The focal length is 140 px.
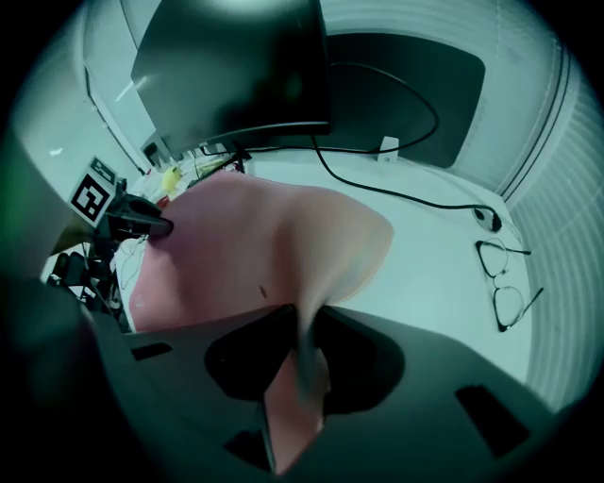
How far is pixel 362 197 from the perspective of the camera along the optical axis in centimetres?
22.5

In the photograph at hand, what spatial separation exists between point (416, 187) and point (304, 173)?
0.739 ft

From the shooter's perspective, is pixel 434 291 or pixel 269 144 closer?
pixel 434 291

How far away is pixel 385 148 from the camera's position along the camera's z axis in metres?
0.250

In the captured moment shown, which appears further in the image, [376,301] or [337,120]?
[337,120]

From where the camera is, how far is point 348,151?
305 millimetres

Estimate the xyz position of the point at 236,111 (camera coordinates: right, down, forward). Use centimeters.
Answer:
(-11.3, -20.6, 17.4)

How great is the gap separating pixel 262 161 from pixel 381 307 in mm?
421

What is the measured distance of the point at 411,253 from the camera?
0.526 ft

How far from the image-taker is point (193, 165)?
0.470 meters

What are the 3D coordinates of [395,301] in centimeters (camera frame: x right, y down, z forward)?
(10.2, 7.1, 13.7)

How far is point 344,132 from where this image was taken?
0.878ft

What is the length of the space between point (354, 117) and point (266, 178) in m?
0.231

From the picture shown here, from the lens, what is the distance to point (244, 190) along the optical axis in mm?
219

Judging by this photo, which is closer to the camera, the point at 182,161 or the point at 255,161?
the point at 255,161

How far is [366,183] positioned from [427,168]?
6.41 inches

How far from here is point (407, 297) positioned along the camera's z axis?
0.136m

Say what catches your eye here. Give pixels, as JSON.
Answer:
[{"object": "black cable", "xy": [407, 196]}]
